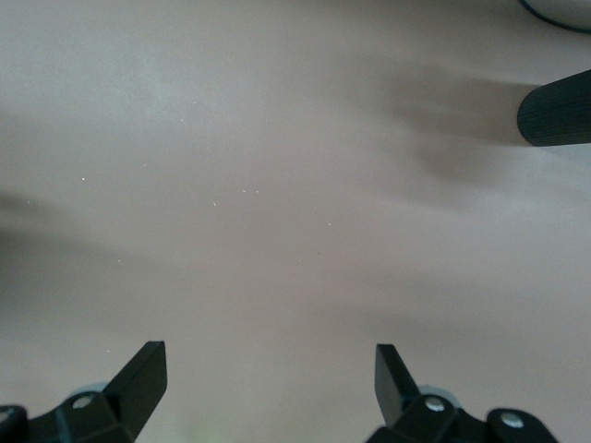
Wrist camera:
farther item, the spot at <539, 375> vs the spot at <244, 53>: spot at <539, 375>
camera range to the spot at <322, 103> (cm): 56
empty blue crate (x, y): empty blue crate not found
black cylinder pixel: <553, 115>
